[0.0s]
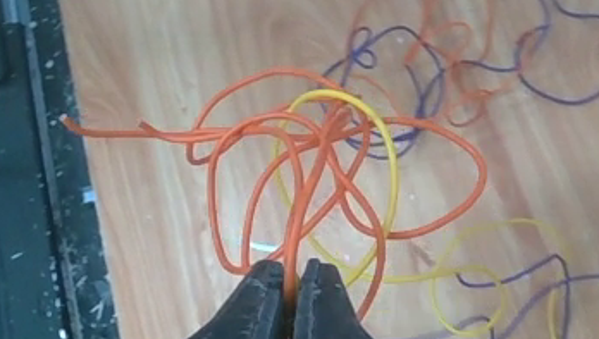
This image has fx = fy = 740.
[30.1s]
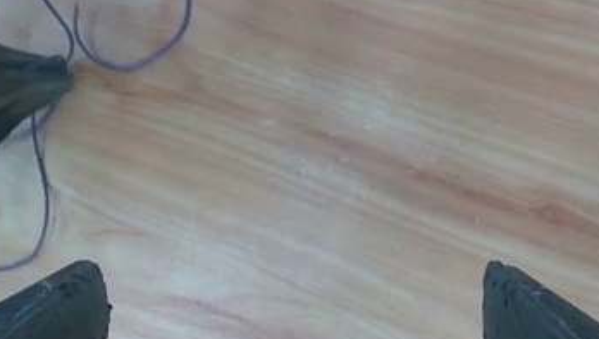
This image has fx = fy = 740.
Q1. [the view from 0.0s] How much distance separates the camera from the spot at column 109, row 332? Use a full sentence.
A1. The spot at column 109, row 332 lies at roughly 49.1 cm from the camera.

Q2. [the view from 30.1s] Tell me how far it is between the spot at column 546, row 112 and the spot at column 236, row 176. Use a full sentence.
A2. Measured in 3D, the distance from the spot at column 546, row 112 to the spot at column 236, row 176 is 13.7 cm.

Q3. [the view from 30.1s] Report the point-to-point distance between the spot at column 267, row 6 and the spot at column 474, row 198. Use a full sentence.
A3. The straight-line distance between the spot at column 267, row 6 and the spot at column 474, row 198 is 12.5 cm.

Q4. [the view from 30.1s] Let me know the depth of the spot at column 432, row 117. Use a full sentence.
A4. The range from the camera to the spot at column 432, row 117 is 31.3 cm.

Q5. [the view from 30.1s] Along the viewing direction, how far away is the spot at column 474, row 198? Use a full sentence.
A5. The depth of the spot at column 474, row 198 is 30.8 cm.

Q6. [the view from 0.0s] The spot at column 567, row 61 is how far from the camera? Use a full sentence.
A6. The estimated depth of the spot at column 567, row 61 from the camera is 44.9 cm.

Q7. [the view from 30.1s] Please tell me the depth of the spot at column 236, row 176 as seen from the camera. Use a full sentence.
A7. From the lens, the spot at column 236, row 176 is about 33.8 cm away.

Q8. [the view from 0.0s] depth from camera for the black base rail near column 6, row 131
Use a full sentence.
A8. The black base rail near column 6, row 131 has a depth from the camera of 56.1 cm.

